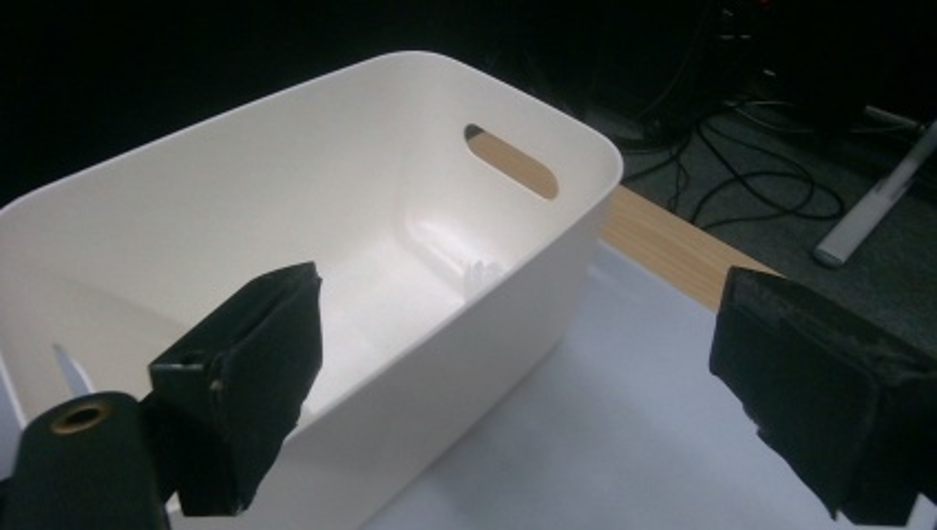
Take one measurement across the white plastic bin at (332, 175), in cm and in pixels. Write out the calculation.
Actual size ≈ 22.2 cm
Edges: (249, 106), (401, 486)
Apparent size = sqrt((401 - 249)^2 + (486 - 106)^2) = 409 px
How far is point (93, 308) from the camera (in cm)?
24.9
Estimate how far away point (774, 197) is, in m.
1.424
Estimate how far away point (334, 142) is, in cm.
31.7
